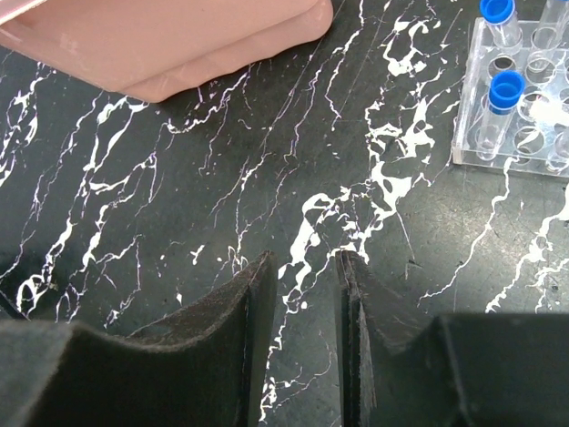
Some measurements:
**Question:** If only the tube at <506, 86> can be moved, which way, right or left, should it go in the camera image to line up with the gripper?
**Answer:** left

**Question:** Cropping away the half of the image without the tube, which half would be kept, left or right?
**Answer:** right

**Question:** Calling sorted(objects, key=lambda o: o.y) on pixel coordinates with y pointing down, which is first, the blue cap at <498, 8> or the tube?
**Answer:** the blue cap

